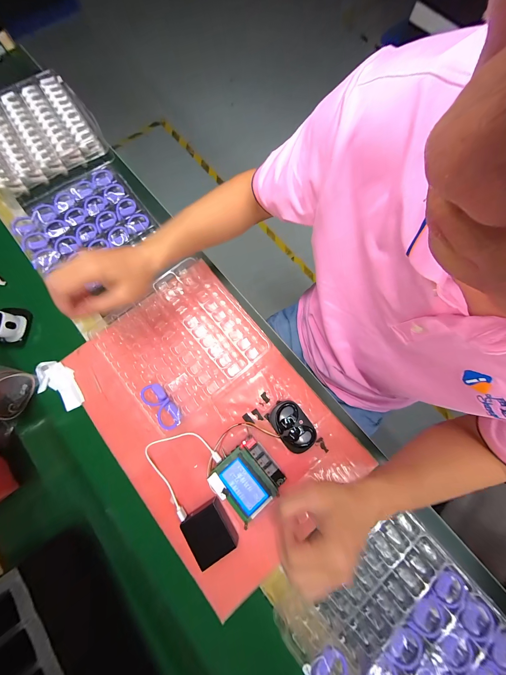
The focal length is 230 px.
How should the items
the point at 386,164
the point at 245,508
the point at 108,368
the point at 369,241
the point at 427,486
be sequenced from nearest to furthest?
1. the point at 386,164
2. the point at 369,241
3. the point at 427,486
4. the point at 245,508
5. the point at 108,368

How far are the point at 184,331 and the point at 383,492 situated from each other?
0.390 meters

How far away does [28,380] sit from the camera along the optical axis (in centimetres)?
42.0

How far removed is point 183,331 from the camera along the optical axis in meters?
0.440

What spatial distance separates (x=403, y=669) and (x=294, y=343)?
519 mm

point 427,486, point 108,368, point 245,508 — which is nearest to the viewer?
point 427,486

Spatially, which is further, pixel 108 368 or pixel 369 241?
pixel 108 368

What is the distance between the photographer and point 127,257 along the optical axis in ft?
1.054

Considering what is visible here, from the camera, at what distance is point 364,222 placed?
25.7cm

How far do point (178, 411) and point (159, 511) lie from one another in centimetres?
17.5

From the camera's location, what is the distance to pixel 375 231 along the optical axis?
0.821 ft

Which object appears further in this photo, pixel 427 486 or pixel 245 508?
pixel 245 508

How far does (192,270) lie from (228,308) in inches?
4.48

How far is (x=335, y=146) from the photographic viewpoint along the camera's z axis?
236 millimetres

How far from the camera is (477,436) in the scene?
0.327 metres

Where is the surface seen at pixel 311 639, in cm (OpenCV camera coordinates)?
(8.1, 41.9, 31.4)

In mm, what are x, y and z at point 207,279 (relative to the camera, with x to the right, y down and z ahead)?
(-94, -121, 472)

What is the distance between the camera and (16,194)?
49.5 cm

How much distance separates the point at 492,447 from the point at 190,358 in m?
0.467

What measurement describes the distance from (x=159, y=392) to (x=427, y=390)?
420 millimetres

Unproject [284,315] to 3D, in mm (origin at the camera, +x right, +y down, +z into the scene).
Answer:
(86, -60, 622)

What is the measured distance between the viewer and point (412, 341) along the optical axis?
0.292m

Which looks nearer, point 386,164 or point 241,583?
point 386,164
